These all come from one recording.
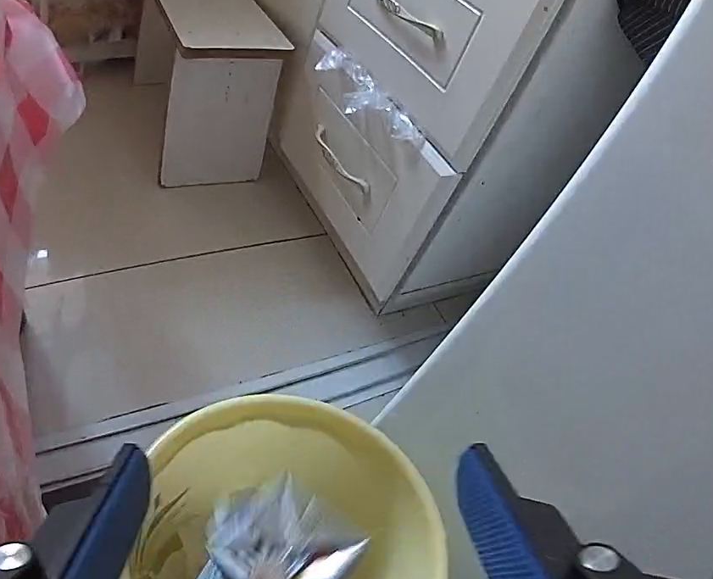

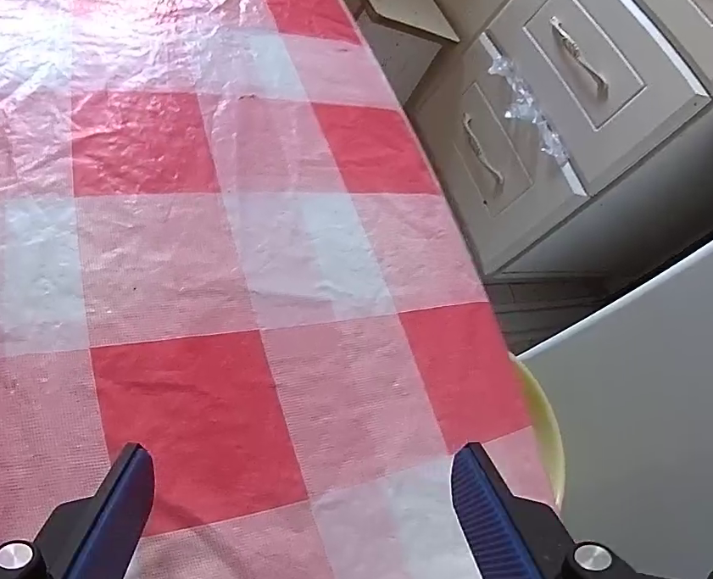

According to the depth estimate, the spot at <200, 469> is 13.7cm from the camera.
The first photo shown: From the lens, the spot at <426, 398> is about 41.8cm away.
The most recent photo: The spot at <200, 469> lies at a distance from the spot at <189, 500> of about 1.0cm.
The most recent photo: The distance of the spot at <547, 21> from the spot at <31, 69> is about 70.9cm.
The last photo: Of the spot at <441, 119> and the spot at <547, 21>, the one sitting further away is the spot at <441, 119>.
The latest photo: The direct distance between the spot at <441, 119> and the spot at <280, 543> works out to 83.2cm.
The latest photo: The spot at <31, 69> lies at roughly 17.2cm from the camera.
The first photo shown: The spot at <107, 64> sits 97.5cm from the camera.
